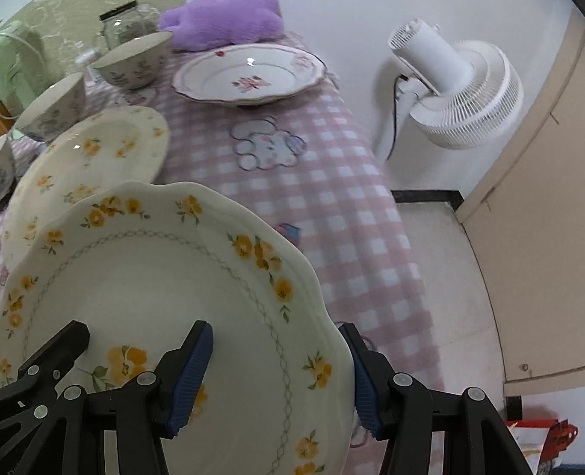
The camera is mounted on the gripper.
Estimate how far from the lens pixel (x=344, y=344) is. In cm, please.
Approximately 9 cm.
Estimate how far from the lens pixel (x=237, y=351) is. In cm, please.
Approximately 11 cm.
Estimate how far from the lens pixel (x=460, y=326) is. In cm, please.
Approximately 86 cm.
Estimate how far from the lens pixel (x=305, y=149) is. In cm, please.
Approximately 23 cm.
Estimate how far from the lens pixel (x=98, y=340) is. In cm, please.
Approximately 11 cm.
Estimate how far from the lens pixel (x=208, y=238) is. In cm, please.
Approximately 12 cm.
